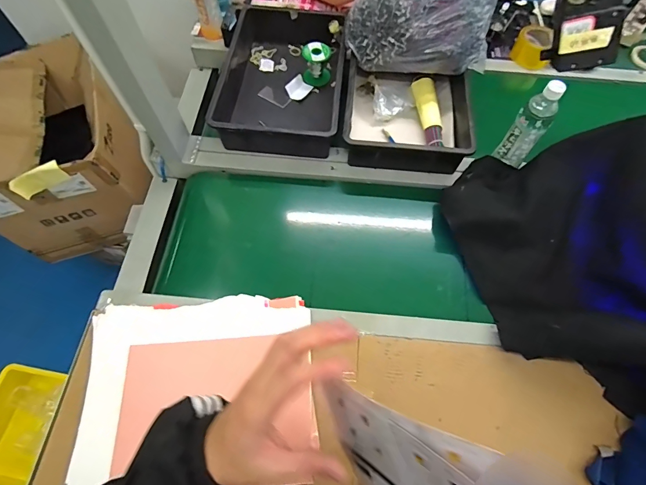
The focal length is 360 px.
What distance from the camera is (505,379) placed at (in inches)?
23.87

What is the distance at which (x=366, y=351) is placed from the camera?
0.629 meters

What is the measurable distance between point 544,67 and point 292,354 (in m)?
1.089

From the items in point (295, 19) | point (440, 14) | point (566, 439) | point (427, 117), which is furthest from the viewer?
point (295, 19)

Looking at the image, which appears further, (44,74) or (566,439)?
(44,74)

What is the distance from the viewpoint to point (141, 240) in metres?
0.796

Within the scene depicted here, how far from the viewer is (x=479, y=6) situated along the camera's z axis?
0.733 m

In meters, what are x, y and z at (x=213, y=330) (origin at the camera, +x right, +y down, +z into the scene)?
(-0.196, 0.160, 0.647)

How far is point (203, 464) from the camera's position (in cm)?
27.6

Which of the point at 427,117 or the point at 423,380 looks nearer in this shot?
the point at 423,380

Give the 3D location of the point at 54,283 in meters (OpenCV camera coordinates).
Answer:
(-1.408, 0.221, 1.922)

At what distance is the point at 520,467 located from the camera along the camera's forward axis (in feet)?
1.825

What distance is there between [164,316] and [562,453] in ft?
2.320

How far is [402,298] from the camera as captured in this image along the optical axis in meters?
0.699

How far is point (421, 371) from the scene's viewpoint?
61.8cm

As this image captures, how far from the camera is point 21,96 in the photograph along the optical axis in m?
1.157

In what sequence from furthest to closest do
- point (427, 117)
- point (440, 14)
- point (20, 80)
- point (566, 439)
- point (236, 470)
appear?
1. point (20, 80)
2. point (427, 117)
3. point (440, 14)
4. point (566, 439)
5. point (236, 470)

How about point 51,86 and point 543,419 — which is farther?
point 51,86

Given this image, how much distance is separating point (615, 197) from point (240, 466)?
691 millimetres

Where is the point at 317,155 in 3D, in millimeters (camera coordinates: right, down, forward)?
(-10, -192, 813)

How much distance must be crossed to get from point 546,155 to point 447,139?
8.04 inches

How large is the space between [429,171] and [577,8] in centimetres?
39.3

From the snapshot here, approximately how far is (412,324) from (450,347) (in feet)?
0.250
